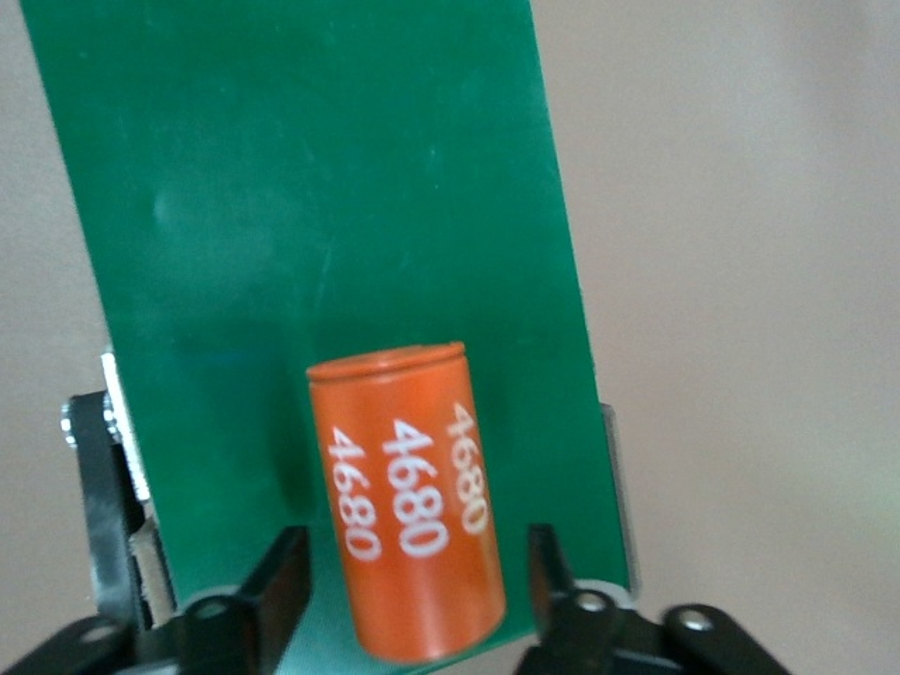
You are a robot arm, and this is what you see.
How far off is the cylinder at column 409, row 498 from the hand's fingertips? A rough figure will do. approximately 0.04 m
